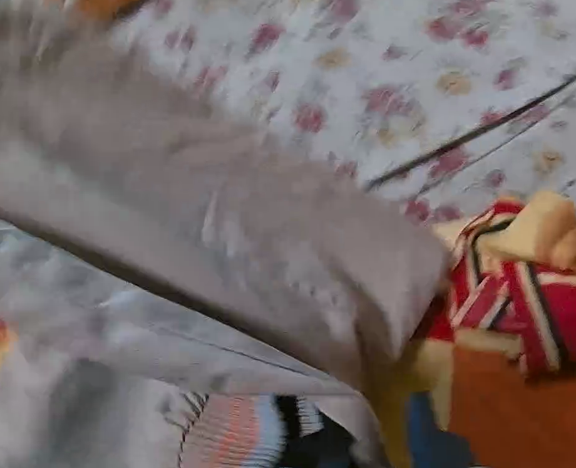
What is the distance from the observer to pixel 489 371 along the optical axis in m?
0.17

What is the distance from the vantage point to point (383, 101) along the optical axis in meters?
0.29

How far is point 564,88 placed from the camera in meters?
0.24

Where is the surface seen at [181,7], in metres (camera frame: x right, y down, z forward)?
(-0.124, -0.242, 0.351)

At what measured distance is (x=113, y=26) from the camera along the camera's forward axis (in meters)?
0.38

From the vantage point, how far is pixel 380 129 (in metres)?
0.30

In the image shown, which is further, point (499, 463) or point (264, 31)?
point (264, 31)

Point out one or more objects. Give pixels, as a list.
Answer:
- jacket (76,424)
- ribbed striped band (238,443)

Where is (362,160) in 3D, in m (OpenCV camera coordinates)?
(0.058, -0.060, 0.304)

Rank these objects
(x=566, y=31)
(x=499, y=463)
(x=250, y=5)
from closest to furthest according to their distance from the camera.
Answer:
(x=499, y=463)
(x=566, y=31)
(x=250, y=5)

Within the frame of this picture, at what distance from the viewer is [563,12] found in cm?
23.5

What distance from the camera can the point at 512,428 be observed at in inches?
5.51

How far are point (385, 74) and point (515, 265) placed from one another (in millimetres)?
184

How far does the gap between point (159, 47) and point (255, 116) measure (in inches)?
6.12

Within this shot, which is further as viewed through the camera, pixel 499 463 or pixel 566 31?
pixel 566 31

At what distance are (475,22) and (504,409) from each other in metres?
0.30

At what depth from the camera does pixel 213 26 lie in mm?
348

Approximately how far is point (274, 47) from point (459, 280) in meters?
0.26
